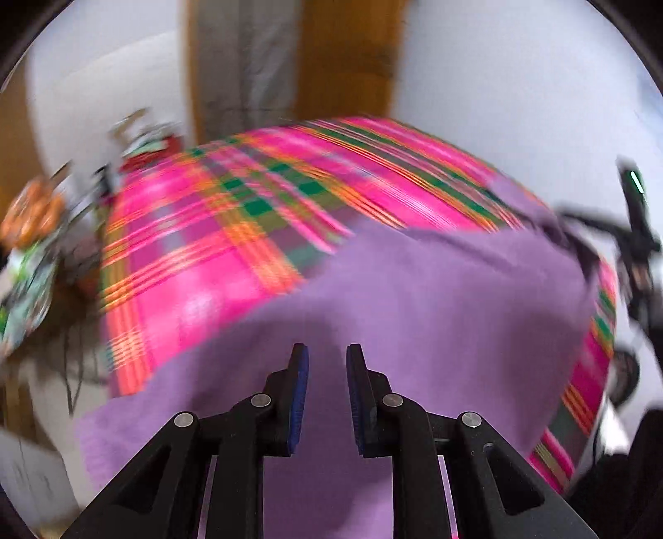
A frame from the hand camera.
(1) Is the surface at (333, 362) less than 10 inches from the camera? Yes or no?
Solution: yes
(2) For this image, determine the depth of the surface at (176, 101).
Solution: ~37.3 inches
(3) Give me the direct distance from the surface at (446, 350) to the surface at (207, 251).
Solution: ~8.9 inches
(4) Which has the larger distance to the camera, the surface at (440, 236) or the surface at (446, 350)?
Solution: the surface at (440, 236)
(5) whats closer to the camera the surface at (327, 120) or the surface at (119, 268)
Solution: the surface at (119, 268)
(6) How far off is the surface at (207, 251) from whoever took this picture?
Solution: ~9.0 inches
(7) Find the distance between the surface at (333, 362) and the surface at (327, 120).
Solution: ~24.8 inches
